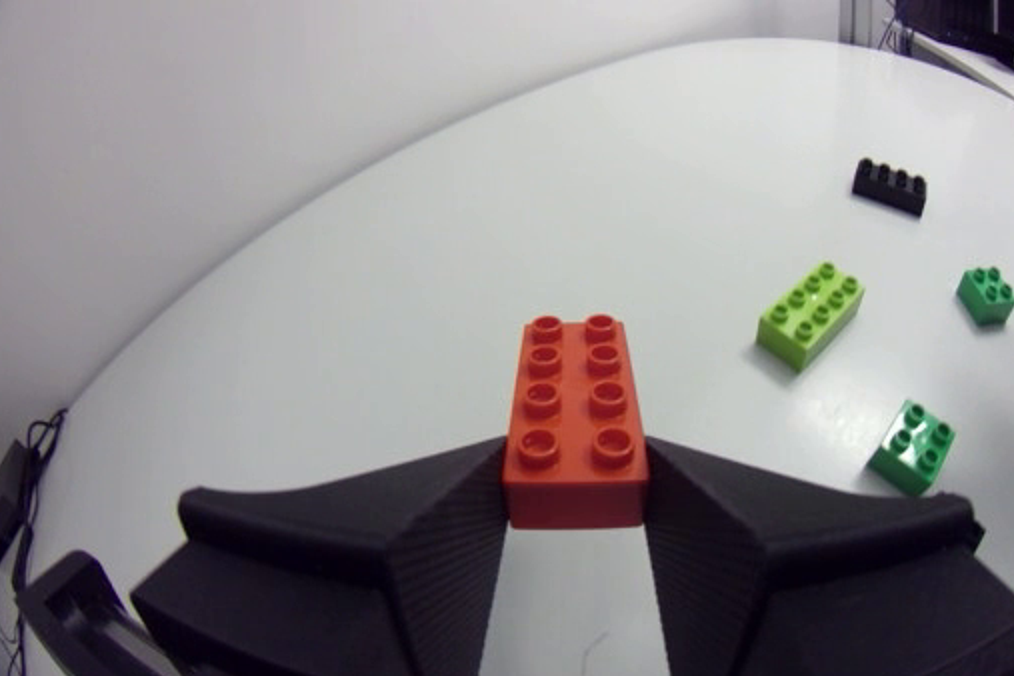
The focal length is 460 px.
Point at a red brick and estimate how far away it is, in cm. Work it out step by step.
Pixel: (579, 419)
Endpoints: (511, 422), (641, 422)
Size in the image = 641 - 511 = 130 px
Real size ≈ 3.1 cm
Depth = focal length × real size / size in the image = 460 × 3.1 / 130 = 11.0 cm
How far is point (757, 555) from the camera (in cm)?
4.2
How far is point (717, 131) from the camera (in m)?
0.407
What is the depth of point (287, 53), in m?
0.372
